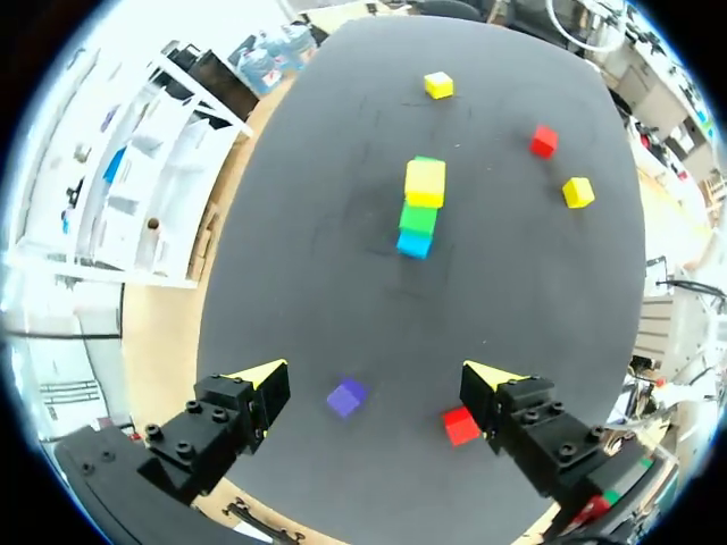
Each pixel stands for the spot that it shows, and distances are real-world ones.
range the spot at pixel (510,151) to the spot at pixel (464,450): 392 mm
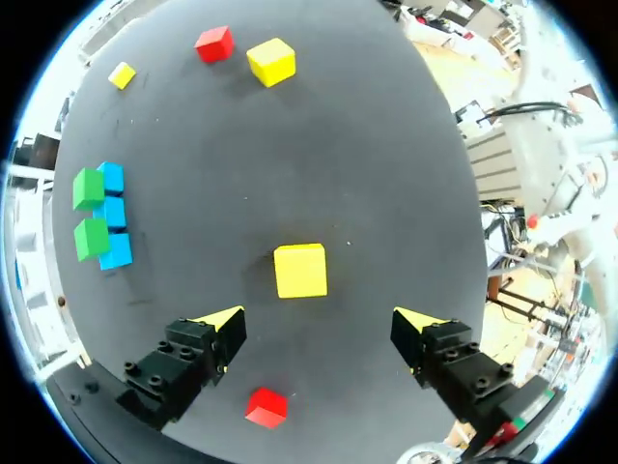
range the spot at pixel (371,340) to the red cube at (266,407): 116 mm
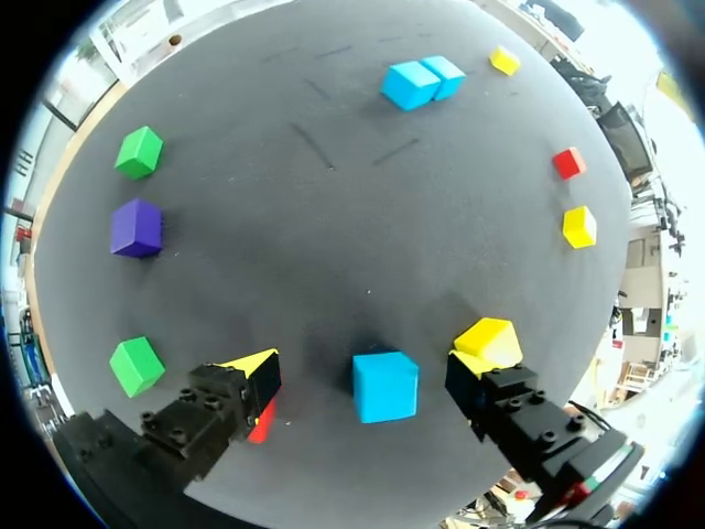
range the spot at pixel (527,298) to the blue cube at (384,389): 139 mm
